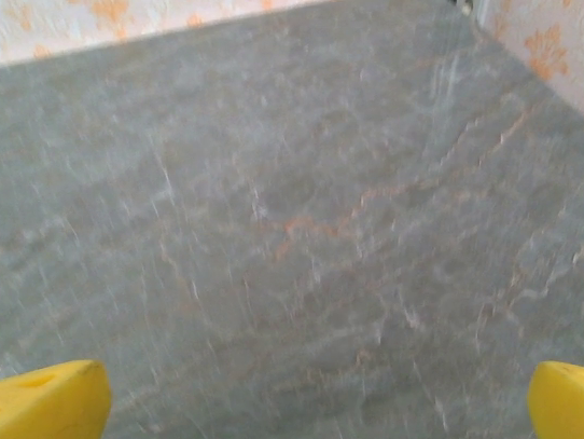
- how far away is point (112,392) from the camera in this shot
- 186 mm
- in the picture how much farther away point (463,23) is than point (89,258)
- 123 mm
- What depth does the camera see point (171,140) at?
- 293 mm
